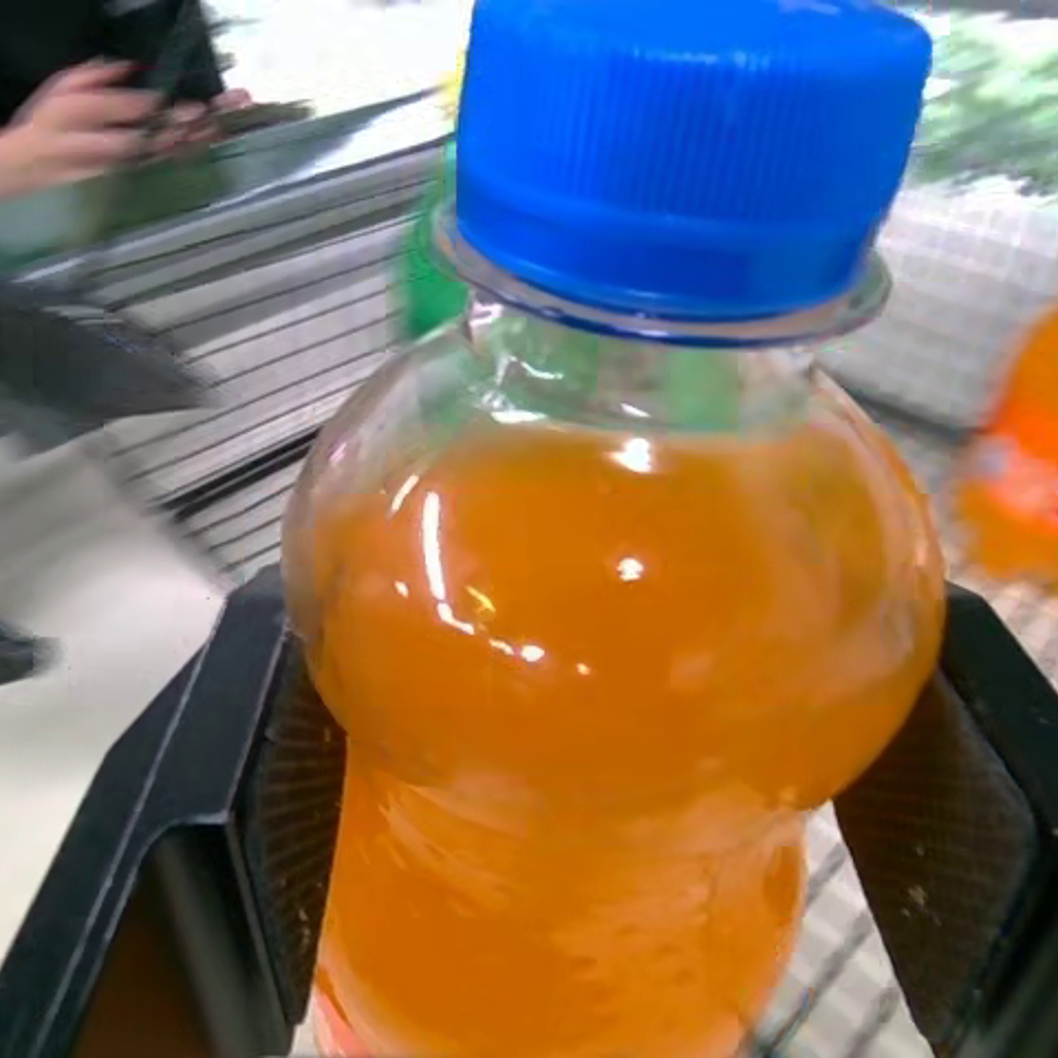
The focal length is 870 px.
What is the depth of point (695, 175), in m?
0.051
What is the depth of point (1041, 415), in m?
0.260
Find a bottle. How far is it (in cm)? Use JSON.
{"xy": [611, 620], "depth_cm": 6.1}
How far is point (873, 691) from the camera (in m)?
0.065
